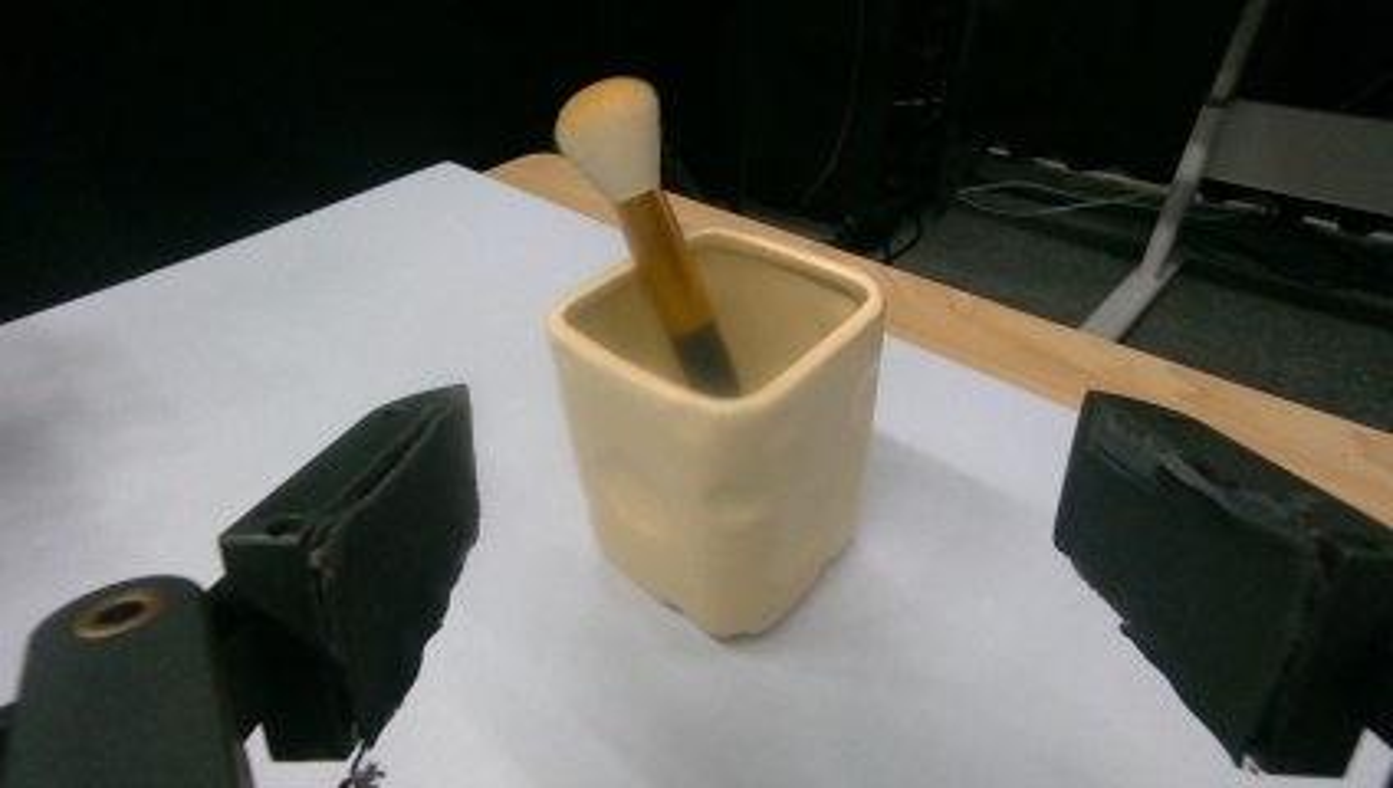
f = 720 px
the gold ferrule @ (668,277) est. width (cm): 1.8
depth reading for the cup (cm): 19.0
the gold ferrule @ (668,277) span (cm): 4.6
